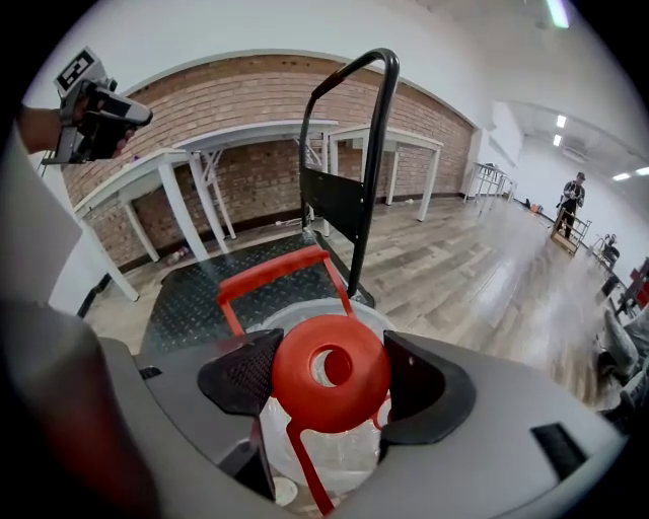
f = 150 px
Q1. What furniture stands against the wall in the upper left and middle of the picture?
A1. White tables

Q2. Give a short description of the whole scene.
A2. A gripper holds a red plastic object above a clear or whitish round container, with a black platform cart just beyond it. White tables stand along a brick wall in a bright room with a wood-look floor. A person in dark clothes is in the background on the right.

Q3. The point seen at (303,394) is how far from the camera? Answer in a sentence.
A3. The range from the camera to the point seen at (303,394) is 0.060 m.

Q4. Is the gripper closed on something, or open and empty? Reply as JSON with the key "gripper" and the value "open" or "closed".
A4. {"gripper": "closed"}

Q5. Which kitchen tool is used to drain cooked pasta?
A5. A colander

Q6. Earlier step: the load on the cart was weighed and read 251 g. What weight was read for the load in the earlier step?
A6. 251 g

